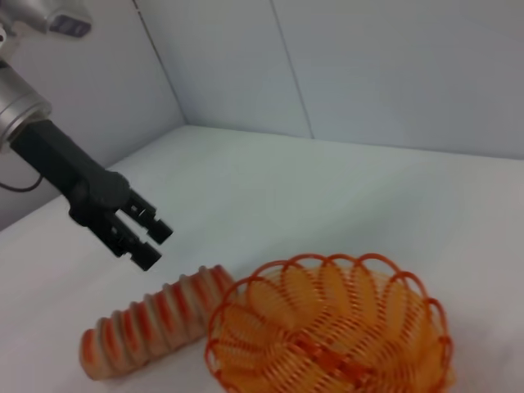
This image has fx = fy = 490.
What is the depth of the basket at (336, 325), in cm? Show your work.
Actual span ≈ 17.4 cm
Edge pixels: (210, 323), (446, 323)
Span in pixels = 446 - 210 = 236 px
Distance = focal length * actual span / span in pixels = 490 * 17.4 / 236 = 36.1 cm
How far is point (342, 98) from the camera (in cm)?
61.5
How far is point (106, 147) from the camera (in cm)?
93.9
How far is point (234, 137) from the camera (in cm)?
83.7
